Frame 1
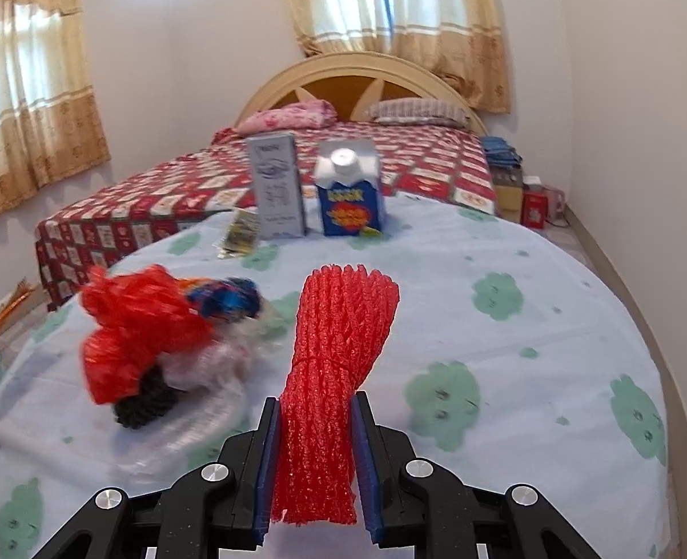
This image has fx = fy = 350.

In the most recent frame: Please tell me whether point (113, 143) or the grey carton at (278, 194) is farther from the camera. Of point (113, 143) and the grey carton at (278, 194), the camera is farther from point (113, 143).
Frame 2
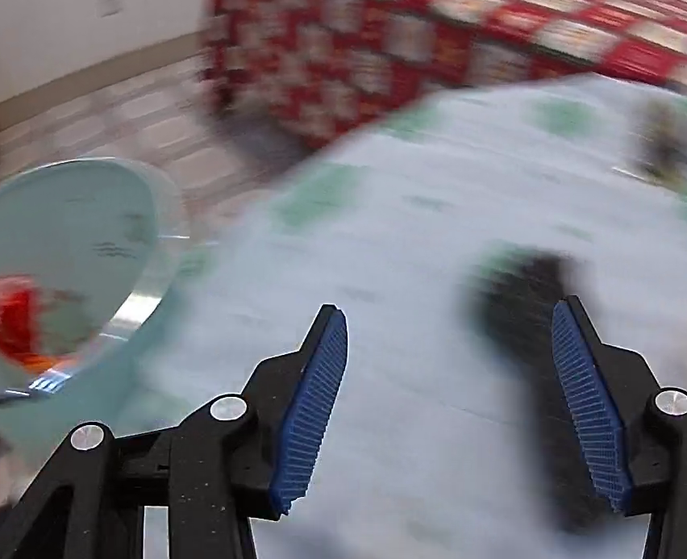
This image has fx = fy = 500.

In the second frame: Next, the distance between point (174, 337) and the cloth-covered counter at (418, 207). The distance from point (174, 337) to the cloth-covered counter at (418, 207) is 0.151 metres.
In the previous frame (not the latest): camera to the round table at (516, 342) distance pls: Along the camera's viewing axis, the round table at (516, 342) is 0.224 metres out.
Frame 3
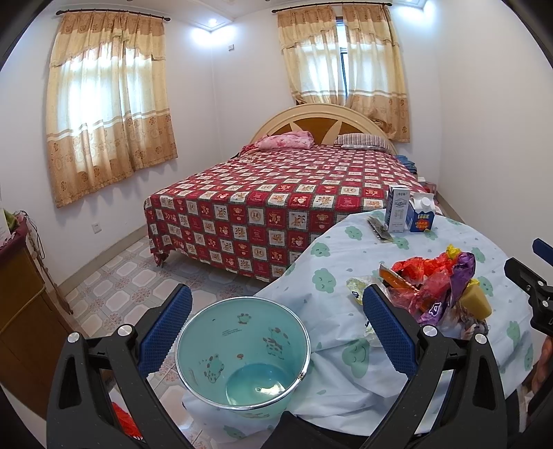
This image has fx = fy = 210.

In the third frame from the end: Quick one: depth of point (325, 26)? The distance between the camera and point (325, 26) comes out to 2.162 metres.
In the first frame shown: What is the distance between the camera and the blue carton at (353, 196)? Along the camera's viewing axis, the blue carton at (353, 196) is 0.401 metres out.
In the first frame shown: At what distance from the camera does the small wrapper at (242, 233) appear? The estimated depth of the small wrapper at (242, 233) from the camera is 0.422 metres.
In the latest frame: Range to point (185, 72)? The distance from the camera to point (185, 72) is 2.072 metres.
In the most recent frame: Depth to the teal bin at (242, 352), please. From the lens, the teal bin at (242, 352) is about 0.438 metres away.
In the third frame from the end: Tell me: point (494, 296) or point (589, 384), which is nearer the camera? Of point (494, 296) and point (589, 384), the shallower in depth is point (589, 384).
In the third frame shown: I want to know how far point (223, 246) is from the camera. The range from the camera to point (223, 246) is 1.111 metres.
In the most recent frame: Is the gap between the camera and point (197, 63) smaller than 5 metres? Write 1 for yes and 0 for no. 1
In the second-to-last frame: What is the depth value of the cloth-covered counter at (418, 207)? The cloth-covered counter at (418, 207) appears at a camera distance of 0.278 metres.
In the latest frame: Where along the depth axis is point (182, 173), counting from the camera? Relative to the camera, point (182, 173) sits at a depth of 2.463 metres.
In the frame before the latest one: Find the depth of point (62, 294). Measured from the camera, point (62, 294) is 0.415 metres away.
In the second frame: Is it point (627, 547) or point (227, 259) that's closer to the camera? Point (627, 547) and point (227, 259) differ in depth, and the closer of them is point (627, 547).
